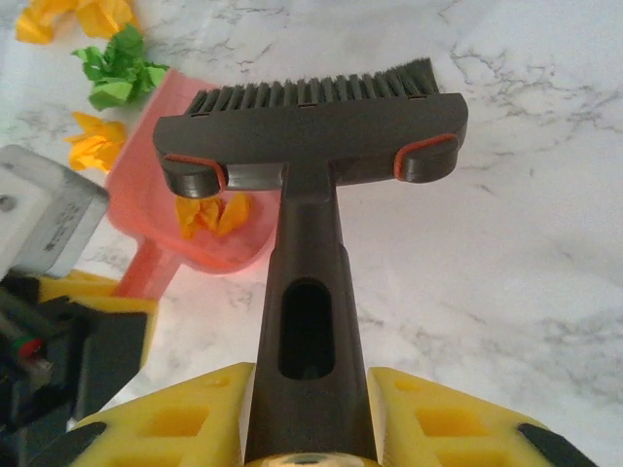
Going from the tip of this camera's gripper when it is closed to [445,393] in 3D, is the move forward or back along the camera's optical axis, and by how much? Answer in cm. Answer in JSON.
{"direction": "back", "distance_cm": 1.8}

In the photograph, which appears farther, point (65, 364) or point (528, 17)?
point (528, 17)

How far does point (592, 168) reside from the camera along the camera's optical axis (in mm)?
192

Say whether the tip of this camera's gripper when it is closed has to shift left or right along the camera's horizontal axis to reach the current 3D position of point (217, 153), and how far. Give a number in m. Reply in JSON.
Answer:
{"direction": "left", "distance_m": 0.039}

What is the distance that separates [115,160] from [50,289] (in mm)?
117

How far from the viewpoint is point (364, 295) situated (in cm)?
22.6

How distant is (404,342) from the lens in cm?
21.4

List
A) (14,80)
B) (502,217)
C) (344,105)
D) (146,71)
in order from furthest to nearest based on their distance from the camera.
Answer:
(14,80), (146,71), (502,217), (344,105)

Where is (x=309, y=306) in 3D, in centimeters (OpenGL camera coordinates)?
(-0.1, -1.7, -9.5)

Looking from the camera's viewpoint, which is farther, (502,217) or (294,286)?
(502,217)

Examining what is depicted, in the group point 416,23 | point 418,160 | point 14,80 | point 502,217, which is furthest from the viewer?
point 14,80

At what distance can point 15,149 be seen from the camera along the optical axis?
0.141 metres

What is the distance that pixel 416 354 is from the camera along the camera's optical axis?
0.211 m

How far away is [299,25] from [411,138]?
0.556 feet

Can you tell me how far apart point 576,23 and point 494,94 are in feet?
0.174

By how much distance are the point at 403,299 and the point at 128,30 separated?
11.88 inches

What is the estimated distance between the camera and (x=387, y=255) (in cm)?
22.4

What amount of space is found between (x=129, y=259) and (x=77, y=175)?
16.5cm

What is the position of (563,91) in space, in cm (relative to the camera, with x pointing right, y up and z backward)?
(13.4, 7.7, -20.1)

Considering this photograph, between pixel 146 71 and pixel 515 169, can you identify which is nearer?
pixel 515 169

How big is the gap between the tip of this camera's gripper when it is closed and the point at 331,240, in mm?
40

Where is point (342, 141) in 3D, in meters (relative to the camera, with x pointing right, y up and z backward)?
(0.012, 0.038, -0.152)

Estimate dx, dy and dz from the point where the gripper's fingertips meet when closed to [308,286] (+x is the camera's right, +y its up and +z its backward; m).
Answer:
(-0.001, 0.023, -0.005)

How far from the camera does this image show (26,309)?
159mm

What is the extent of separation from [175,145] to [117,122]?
190mm

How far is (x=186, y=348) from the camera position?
267 mm

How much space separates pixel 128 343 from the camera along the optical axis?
191 mm
